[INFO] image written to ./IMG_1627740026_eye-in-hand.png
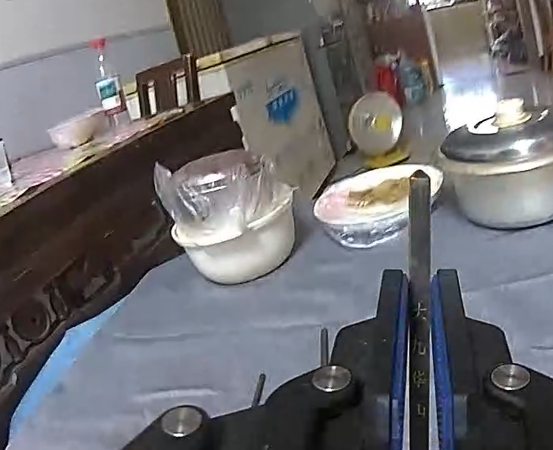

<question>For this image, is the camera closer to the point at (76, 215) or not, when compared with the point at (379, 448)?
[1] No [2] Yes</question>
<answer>1</answer>
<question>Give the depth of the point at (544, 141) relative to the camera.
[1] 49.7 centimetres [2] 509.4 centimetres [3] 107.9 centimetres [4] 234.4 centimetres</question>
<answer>1</answer>
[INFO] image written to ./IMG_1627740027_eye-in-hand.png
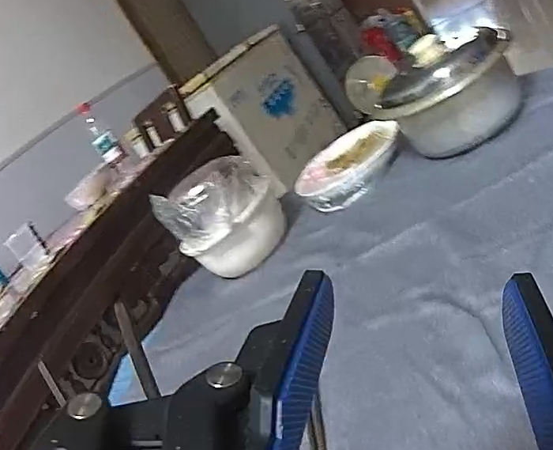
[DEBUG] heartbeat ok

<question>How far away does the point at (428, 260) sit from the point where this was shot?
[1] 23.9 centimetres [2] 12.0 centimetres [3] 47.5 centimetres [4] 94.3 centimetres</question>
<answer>3</answer>
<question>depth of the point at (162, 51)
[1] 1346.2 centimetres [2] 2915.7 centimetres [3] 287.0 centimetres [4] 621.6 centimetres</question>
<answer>3</answer>
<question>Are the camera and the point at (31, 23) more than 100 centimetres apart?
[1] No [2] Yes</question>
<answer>2</answer>
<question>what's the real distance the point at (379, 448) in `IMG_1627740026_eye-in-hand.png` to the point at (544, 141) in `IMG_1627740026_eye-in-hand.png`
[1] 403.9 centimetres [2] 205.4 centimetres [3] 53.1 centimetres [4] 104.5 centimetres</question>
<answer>3</answer>
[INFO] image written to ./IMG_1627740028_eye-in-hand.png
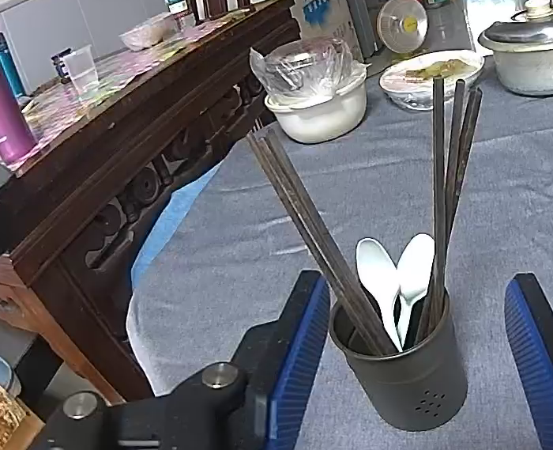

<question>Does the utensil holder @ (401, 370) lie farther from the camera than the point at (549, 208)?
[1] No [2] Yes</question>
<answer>1</answer>
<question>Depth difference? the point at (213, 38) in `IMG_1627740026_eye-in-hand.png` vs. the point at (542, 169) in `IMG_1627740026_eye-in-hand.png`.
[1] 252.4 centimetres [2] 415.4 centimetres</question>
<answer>1</answer>
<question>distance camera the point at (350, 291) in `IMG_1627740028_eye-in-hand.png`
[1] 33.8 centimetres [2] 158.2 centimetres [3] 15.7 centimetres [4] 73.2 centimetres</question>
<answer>1</answer>
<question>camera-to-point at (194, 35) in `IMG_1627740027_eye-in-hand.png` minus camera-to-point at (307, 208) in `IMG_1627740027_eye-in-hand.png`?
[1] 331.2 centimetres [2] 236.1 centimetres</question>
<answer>2</answer>
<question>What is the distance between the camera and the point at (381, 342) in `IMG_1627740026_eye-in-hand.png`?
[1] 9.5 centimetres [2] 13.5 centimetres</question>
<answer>1</answer>
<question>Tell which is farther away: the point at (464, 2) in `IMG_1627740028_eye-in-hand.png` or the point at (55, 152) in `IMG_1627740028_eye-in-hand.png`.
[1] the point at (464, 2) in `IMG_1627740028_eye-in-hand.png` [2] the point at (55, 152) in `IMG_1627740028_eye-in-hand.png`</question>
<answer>1</answer>
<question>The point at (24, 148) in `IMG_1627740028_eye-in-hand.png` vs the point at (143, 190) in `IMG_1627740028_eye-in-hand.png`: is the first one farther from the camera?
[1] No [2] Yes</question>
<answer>1</answer>
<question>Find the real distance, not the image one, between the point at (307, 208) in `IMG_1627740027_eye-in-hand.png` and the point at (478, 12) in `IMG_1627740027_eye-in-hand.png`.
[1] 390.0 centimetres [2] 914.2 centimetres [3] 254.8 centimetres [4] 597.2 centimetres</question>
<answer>1</answer>
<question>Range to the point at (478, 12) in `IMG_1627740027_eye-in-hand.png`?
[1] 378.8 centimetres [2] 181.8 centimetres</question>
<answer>1</answer>
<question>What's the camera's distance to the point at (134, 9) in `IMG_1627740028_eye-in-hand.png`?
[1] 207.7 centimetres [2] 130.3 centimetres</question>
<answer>1</answer>
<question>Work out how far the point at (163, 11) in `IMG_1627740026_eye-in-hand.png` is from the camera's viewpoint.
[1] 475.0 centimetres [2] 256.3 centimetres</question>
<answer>2</answer>
